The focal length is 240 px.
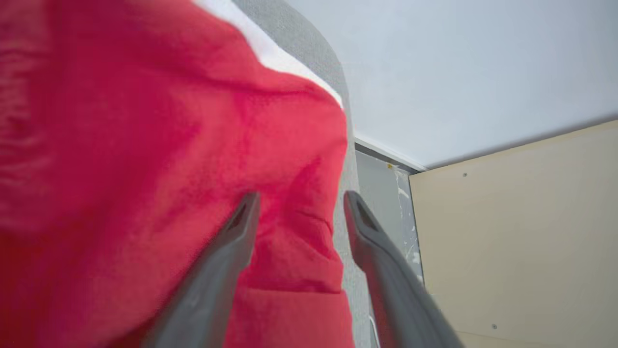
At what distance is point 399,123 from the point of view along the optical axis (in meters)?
0.61

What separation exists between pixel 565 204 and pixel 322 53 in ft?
2.10

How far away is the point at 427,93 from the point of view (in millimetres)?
511

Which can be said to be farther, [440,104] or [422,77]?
[440,104]

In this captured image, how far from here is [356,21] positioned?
360 millimetres

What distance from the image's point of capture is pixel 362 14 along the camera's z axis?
1.148ft

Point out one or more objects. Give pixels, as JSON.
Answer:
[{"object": "beige panel", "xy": [521, 231]}]

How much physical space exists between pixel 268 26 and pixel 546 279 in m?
0.73

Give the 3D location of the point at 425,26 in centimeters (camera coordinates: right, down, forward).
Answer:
(18.7, -26.6, 37.0)

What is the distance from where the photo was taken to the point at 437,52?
1.369 ft

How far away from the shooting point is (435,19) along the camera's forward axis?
1.172ft

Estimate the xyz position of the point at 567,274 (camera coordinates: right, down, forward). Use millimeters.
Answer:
(561, 182, 479)

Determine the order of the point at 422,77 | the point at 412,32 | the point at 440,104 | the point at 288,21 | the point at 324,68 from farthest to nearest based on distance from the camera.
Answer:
the point at 440,104, the point at 422,77, the point at 412,32, the point at 324,68, the point at 288,21

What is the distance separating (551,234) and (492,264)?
5.62 inches

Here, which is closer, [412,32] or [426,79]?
[412,32]

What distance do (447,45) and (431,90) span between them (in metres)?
0.11

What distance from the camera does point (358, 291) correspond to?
0.18m

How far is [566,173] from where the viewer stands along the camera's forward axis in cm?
51.6
